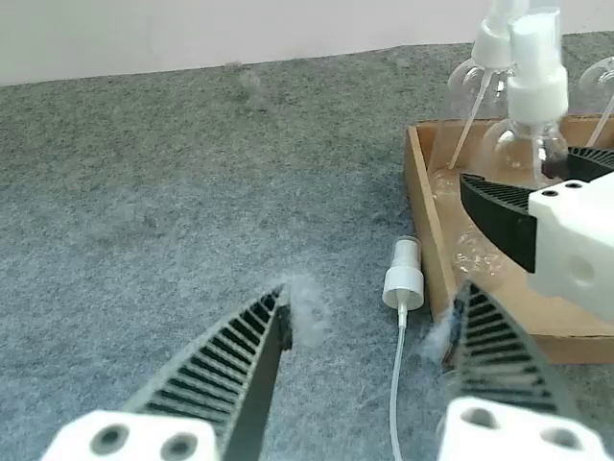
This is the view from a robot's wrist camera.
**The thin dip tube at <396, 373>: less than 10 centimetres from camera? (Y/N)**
N.

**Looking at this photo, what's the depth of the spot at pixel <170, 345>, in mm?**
Approximately 246 millimetres.

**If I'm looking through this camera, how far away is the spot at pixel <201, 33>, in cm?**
Approximately 39.8 centimetres.

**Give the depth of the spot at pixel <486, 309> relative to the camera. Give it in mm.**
Approximately 108 millimetres.

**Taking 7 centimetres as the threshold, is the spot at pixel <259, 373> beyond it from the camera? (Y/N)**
Y.

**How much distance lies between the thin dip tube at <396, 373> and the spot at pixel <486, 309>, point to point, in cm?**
Approximately 13.4 centimetres.

